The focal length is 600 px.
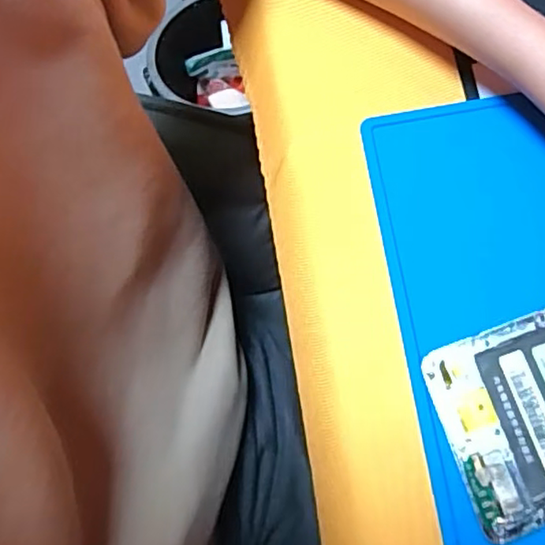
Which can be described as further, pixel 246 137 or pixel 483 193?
pixel 246 137

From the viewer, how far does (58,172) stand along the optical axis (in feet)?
1.01

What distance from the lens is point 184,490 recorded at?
1.382ft

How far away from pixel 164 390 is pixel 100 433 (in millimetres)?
45

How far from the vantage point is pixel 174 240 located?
0.39 m

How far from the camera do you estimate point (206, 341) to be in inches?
17.86

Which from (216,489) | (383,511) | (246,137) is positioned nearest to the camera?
(383,511)

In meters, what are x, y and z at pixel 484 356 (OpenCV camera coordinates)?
(0.090, 0.034, 0.255)

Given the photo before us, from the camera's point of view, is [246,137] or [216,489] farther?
[246,137]

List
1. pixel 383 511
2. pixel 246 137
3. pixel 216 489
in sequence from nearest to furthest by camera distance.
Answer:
pixel 383 511, pixel 216 489, pixel 246 137

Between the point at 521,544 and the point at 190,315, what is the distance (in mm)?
252

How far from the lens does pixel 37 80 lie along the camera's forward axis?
10.30 inches

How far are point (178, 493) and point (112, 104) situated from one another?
24.5 cm

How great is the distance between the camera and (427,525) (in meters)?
0.26

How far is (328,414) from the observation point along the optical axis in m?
0.29

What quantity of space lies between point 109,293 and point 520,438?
0.780ft

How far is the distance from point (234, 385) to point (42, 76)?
0.864 ft

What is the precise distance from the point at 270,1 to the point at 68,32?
5.08 inches

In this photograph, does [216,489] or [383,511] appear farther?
[216,489]

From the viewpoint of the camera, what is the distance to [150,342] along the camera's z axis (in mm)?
410

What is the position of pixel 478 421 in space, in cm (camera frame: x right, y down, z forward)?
(8.4, 5.8, 25.0)

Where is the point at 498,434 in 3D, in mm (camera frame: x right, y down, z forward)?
(91, 62, 247)

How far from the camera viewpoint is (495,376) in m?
0.25
